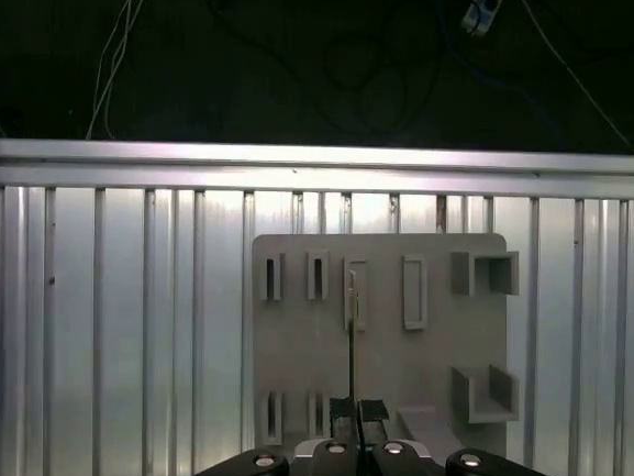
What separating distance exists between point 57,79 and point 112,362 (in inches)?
44.99

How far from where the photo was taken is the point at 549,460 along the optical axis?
0.356 meters

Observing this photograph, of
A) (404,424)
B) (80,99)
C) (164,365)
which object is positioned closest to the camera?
(404,424)

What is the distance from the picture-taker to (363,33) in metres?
1.214

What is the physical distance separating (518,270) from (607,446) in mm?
189

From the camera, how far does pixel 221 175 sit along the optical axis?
14.10 inches

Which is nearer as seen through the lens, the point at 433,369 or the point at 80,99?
the point at 433,369

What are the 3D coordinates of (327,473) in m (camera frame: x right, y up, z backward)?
(0.002, -0.052, -0.095)

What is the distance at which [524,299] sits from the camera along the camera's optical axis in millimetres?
360

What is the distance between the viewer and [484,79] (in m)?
1.215

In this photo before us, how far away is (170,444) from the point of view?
0.351m

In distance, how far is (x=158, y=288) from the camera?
354 mm

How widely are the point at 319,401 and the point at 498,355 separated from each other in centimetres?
15.1

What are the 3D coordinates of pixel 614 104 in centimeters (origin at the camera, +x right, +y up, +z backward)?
(85.1, 38.1, -122.2)

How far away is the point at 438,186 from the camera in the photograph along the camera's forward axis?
0.361m

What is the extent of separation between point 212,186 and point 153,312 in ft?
0.371

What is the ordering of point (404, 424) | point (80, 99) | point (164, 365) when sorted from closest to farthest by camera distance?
point (404, 424) → point (164, 365) → point (80, 99)

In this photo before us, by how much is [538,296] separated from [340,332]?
17.1 cm

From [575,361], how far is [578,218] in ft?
0.400

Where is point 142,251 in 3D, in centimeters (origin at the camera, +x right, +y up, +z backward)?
(-14.1, -1.1, -35.4)

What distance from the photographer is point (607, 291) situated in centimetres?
36.1

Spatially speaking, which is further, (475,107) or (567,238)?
(475,107)

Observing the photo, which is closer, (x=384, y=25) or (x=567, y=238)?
(x=567, y=238)
